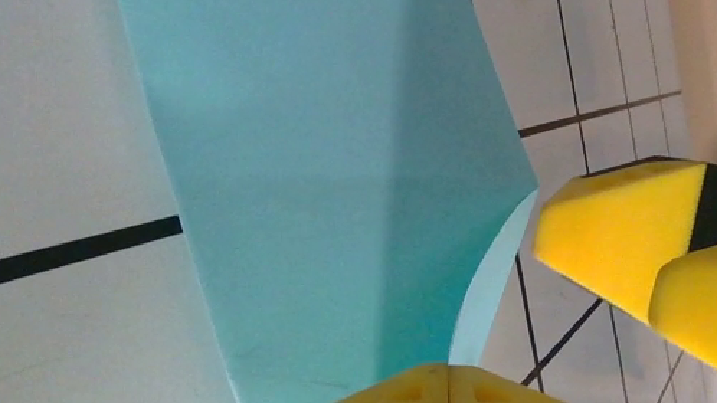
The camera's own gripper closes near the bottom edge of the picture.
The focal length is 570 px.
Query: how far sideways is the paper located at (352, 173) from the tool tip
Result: About 2.3 centimetres to the left.
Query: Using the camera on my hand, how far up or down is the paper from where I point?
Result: About 1.0 centimetres up.
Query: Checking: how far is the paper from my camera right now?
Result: Roughly 14.7 centimetres from the viewpoint.
